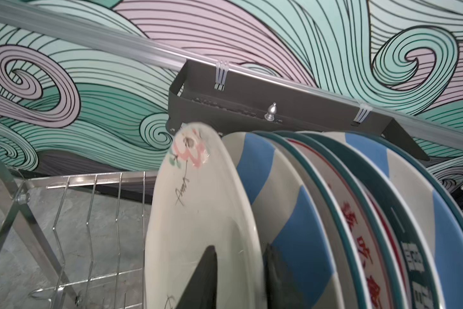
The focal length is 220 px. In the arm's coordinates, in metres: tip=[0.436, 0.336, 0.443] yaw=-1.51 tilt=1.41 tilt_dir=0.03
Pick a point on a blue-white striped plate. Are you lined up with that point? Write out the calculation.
Blue-white striped plate: at (288, 221)
Going straight down, the gripper lands at: (238, 256)
Gap right in the image ~ 0.025 m
Gap up in the image ~ 0.018 m
Image right, in the arm's axes = (cos(yaw), sin(yaw)) = (cos(-1.51), sin(-1.51)) = (0.061, -0.998)
Image up, in the arm's axes = (-sin(yaw), cos(yaw)) = (0.998, 0.061)
Move = gap right * image right + gap up * image up = 0.025 * (0.061, -0.998) + 0.018 * (0.998, 0.061) = (0.019, -0.024) m
Target = tip + move = (0.436, 0.336) + (0.019, -0.024) = (0.455, 0.312) m
Distance to move = sqrt(0.019**2 + (-0.024)**2) = 0.031 m
Lined up (within 0.02 m)? 0.031 >= 0.02, so no
